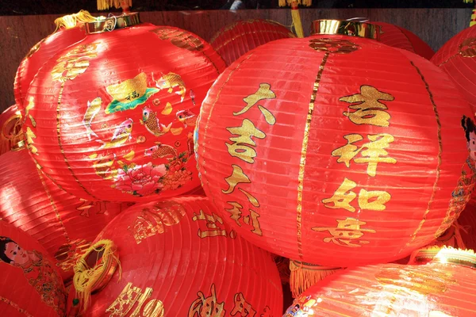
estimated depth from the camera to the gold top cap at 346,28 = 92.5 cm.
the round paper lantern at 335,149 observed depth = 80.0 cm.
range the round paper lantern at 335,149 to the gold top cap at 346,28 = 20.7 cm.
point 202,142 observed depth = 90.6 cm.
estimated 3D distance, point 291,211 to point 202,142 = 15.6 cm.
